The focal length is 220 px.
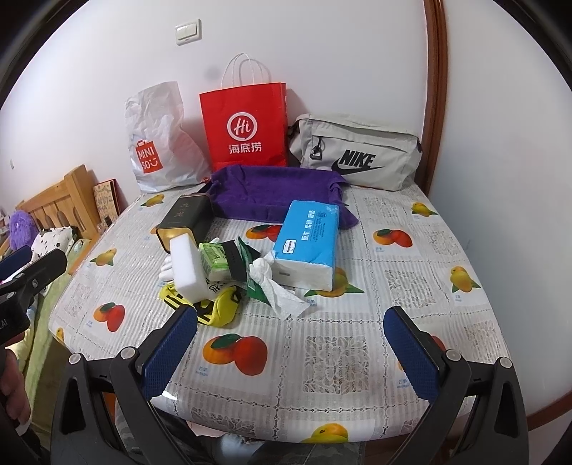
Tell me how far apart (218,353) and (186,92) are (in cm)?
75.5

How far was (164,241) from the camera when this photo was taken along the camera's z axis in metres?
0.370

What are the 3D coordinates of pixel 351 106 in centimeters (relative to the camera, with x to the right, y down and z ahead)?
(19.5, -43.9, 59.0)

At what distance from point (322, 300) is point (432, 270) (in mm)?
211

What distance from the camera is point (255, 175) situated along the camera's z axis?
0.603m

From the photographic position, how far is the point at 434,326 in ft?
0.827

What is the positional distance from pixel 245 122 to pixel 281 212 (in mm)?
302

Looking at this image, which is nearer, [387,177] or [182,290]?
[182,290]

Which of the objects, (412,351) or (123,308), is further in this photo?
(123,308)

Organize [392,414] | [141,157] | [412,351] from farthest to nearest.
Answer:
[141,157] → [392,414] → [412,351]

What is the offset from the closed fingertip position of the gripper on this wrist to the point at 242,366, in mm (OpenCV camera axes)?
(-59, 112, 102)

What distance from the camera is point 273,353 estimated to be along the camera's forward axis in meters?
0.246

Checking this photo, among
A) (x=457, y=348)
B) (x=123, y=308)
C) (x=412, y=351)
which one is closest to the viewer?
(x=412, y=351)

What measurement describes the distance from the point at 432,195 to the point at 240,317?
30.12 inches

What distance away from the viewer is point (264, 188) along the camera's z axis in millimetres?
561

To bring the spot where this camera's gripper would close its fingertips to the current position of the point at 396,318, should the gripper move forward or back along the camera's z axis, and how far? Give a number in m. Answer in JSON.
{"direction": "back", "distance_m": 0.039}

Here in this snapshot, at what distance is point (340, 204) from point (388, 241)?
0.121m

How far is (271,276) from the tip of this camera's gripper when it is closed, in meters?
0.159

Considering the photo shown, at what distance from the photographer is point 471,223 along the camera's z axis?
48.2cm

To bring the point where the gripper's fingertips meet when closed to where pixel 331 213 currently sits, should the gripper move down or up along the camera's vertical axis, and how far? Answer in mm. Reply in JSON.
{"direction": "up", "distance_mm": 88}

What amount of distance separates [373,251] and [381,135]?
341 mm

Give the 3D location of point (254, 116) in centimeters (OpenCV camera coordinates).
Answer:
(-9.8, -34.1, 51.7)

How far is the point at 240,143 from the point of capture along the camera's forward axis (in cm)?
56.8

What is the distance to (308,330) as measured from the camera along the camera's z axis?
10.61 inches

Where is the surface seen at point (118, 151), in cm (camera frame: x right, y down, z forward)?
(-72.2, -38.3, 65.2)

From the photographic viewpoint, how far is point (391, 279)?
0.325 metres
